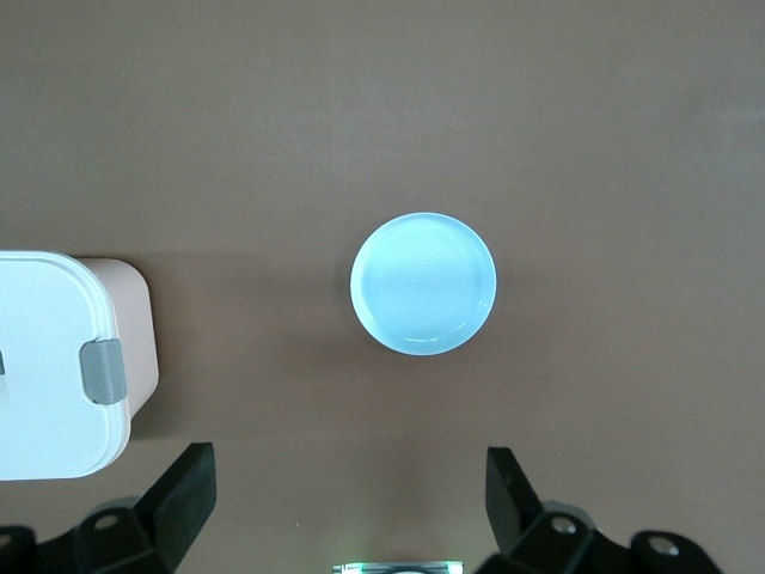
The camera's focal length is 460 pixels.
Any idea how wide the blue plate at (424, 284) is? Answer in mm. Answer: 185
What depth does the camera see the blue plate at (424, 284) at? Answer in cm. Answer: 59.7
